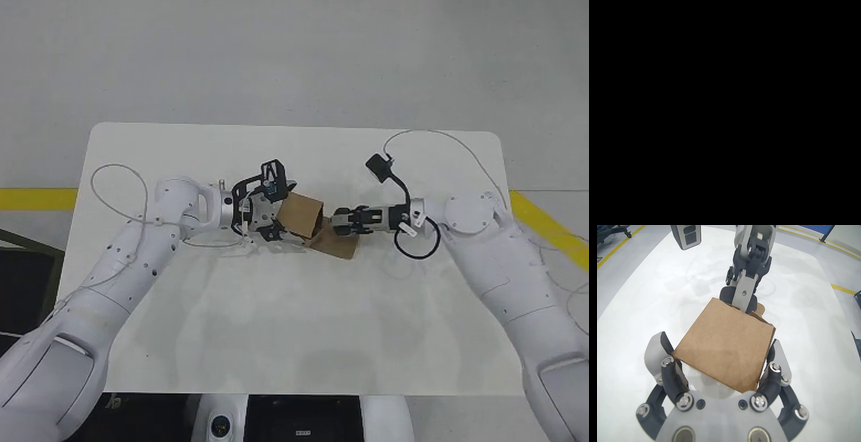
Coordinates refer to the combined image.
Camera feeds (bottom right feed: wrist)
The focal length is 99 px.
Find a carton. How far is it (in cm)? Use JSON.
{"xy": [725, 348], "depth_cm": 9.4}
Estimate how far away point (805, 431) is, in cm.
13.8
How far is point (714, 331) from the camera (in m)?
0.101
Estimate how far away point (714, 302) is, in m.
0.117
